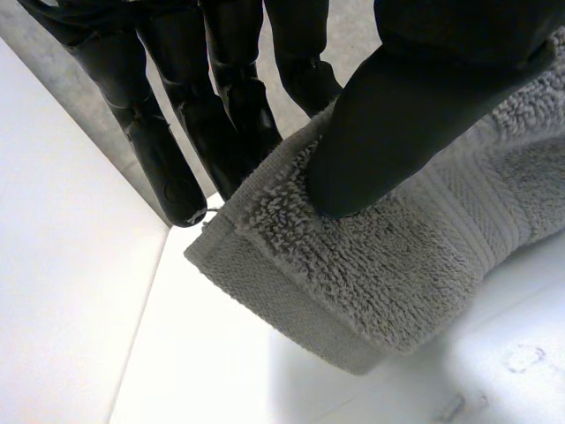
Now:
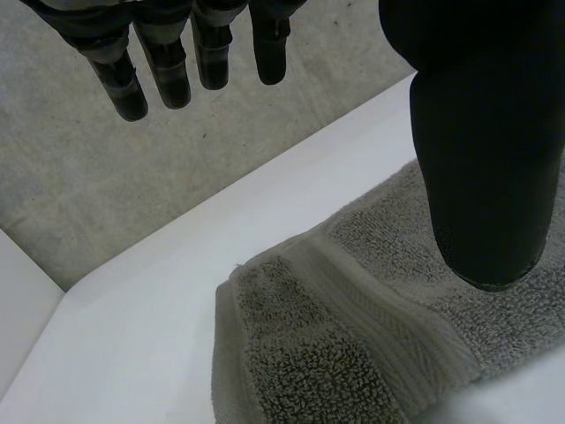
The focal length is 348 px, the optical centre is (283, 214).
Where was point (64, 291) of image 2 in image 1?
[169, 227]
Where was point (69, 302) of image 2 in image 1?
[177, 234]
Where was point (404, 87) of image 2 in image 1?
hidden
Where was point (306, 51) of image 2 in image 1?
out of view
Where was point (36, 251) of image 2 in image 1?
[145, 191]
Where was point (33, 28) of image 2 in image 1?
out of view
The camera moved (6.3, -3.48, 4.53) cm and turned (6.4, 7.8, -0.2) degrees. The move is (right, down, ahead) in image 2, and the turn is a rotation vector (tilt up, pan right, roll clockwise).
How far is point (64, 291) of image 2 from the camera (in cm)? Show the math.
In image 1: (169, 227)
Lens distortion: small
Without the rotation = (169, 227) rotated by (-6.4, -7.8, 0.2) degrees = (112, 268)
Disparity in x = 112 - 64 = 48 px
Pixels from centre = 112 - 283 = -171 px
Depth = (focal length * move right - pixels from centre * move ahead) / disparity = (348 * 6.3 - (-171) * 4.53) / 48 = (2192.4 - (-774.63)) / 48 = 2967.03 / 48 = 61.8 cm
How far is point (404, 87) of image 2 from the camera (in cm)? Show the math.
In image 1: hidden, so can't triangulate
Depth by eye ≈ 64.6 cm
